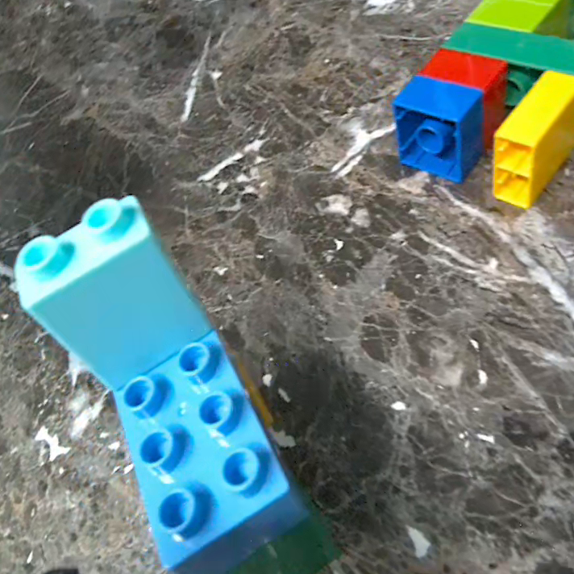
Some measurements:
In this photo, the way the blue brick at (x=101, y=285) must go, left or right, to reach the green brick at (x=300, y=555) is right.
Sliding the green brick at (x=300, y=555) over to the blue brick at (x=101, y=285) would move it in the image in this vertical direction: up.
